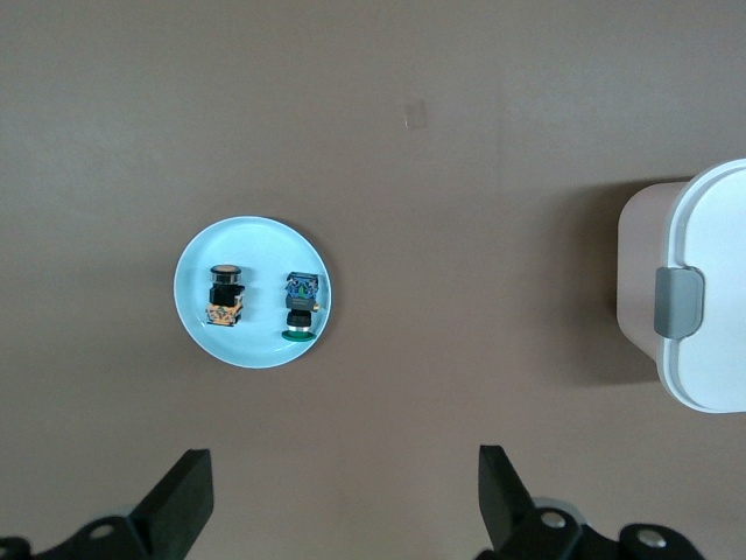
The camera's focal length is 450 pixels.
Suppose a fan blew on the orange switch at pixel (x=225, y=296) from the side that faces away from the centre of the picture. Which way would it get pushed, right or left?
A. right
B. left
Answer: A.
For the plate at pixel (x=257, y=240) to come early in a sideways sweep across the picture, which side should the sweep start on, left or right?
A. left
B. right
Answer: A.
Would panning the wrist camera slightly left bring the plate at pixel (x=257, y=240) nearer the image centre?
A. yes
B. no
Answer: A.
